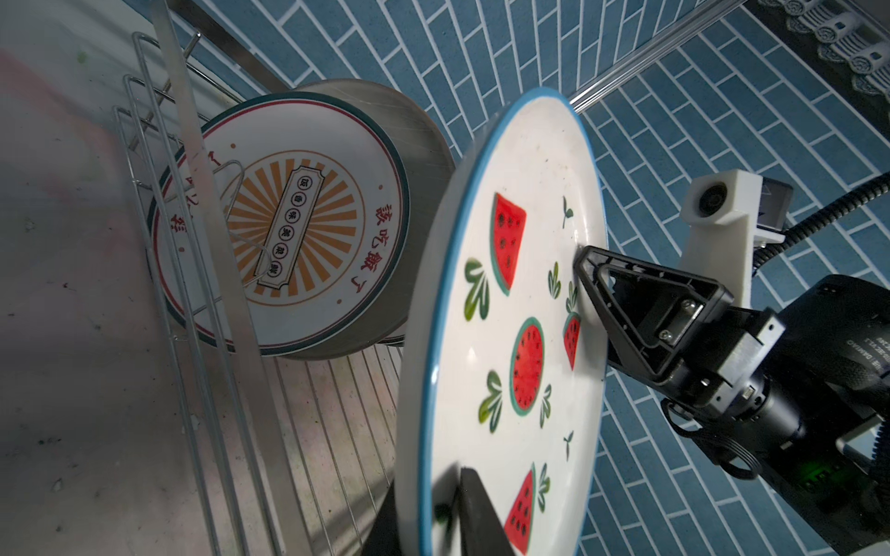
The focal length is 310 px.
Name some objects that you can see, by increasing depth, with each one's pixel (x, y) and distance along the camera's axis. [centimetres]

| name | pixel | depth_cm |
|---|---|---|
| white orange patterned plate | [504, 365] | 11.4 |
| white orange patterned plate | [319, 216] | 22.4 |

